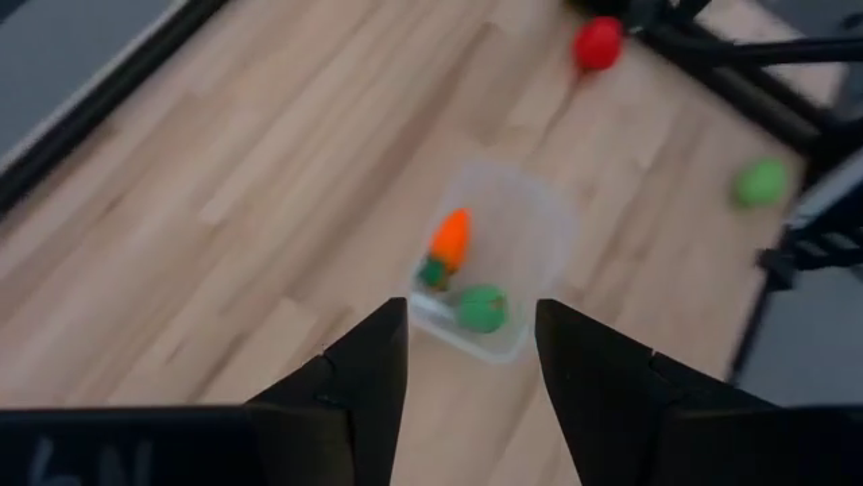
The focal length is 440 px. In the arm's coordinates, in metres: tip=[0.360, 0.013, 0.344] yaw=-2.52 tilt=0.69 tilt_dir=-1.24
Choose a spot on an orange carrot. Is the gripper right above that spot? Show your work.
Orange carrot: at (451, 240)
Where the gripper would land: (366, 370)
Error right in the image ≈ 0.074 m
Error up in the image ≈ 0.123 m
Image right, in the arm's axes = (cos(yaw), sin(yaw)) = (cos(-2.52), sin(-2.52)) = (-0.813, -0.582)
Image up, in the arm's axes = (-sin(yaw), cos(yaw)) = (0.582, -0.813)
Move = error right × image right + error up × image up = 0.074 × (-0.813, -0.582) + 0.123 × (0.582, -0.813) = (0.011, -0.143) m
Goal = tip + move = (0.360, 0.013) + (0.011, -0.143) = (0.371, -0.130) m
Distance to move = √(0.011² + (-0.143)²) = 0.143 m
Lined up (within 0.02 m)? 0.143 ≥ 0.02, so no
